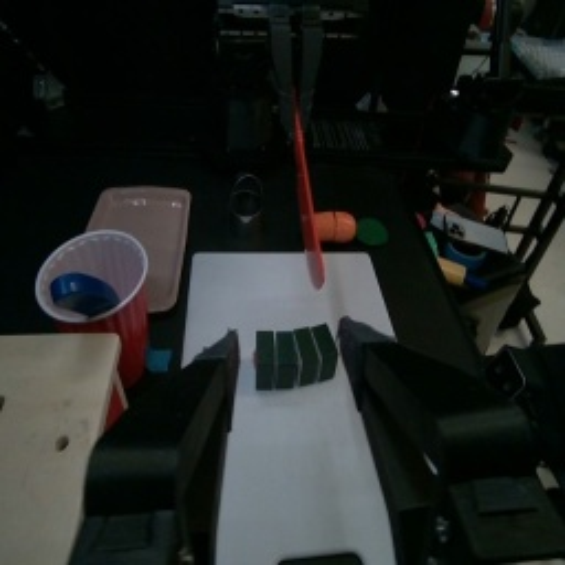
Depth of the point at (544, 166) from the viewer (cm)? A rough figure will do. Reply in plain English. The point at (544, 166) has a depth from the camera of 257 centimeters.
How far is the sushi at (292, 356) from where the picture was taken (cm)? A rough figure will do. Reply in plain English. The camera is separated from the sushi at (292, 356) by 40 centimeters.
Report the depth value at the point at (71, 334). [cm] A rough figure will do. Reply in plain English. Looking through the camera, the point at (71, 334) is about 31 centimeters away.
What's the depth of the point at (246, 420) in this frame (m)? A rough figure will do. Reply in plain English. The distance between the lens and the point at (246, 420) is 0.39 meters.
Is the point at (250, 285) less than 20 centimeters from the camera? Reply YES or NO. NO
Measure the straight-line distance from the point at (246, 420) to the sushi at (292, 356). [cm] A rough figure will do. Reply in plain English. The straight-line distance between the point at (246, 420) and the sushi at (292, 356) is 8 centimeters.
